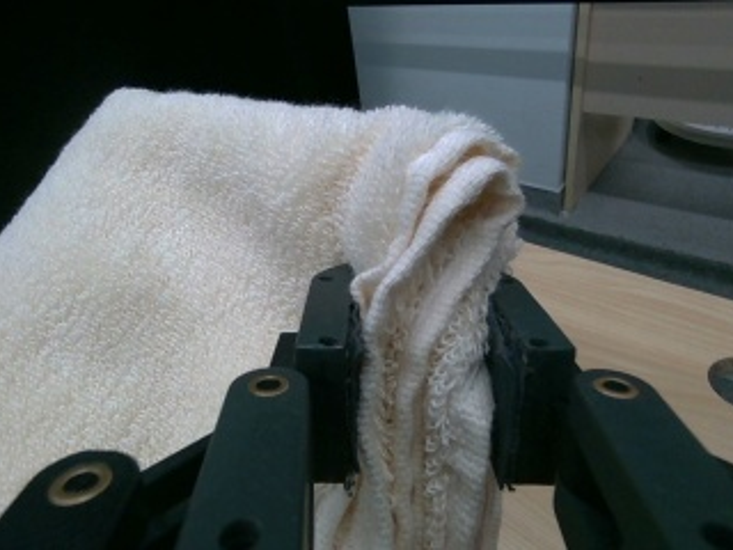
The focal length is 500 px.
(1) What's the camera's distance to the spot at pixel (571, 147) (centimetres)? Round it. Reply in plain English.
Solution: From the lens, the spot at pixel (571, 147) is about 137 cm away.
(2) Please report the distance between the lens and the spot at pixel (337, 448). (in centimetres) Round it. Reply in plain English.
Solution: The distance from the camera to the spot at pixel (337, 448) comes out to 8 cm.
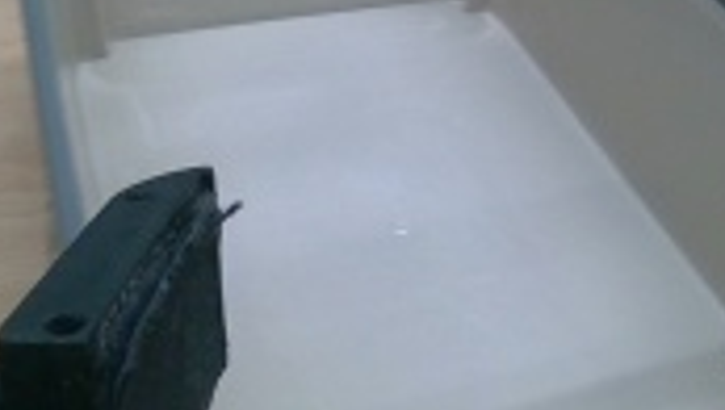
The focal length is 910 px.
(3) What's the camera's distance to the spot at pixel (287, 399) (centimetres)? Round it. Reply in plain English.
Solution: From the lens, the spot at pixel (287, 399) is about 24 cm away.
(4) Please report the distance between the lens and the spot at pixel (446, 370). (in centimetres) Round it. Reply in plain English.
Solution: The distance from the camera to the spot at pixel (446, 370) comes out to 25 cm.
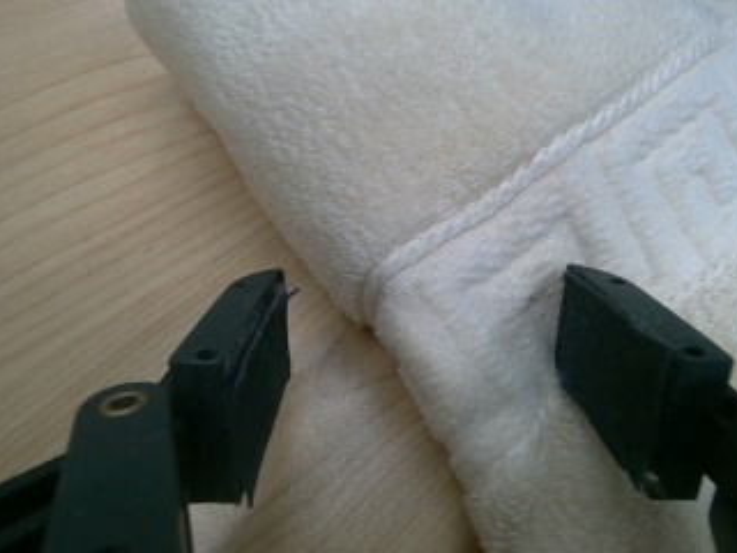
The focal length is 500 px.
(5) What's the camera's distance to the spot at pixel (459, 291) (centimetres)? Round it. Reply in plain English.
Solution: From the lens, the spot at pixel (459, 291) is about 11 cm away.
(6) Please report the distance between the lens and the spot at pixel (70, 418). (in centimetres) Round it. Reply in plain English.
Solution: The distance from the camera to the spot at pixel (70, 418) comes out to 11 cm.
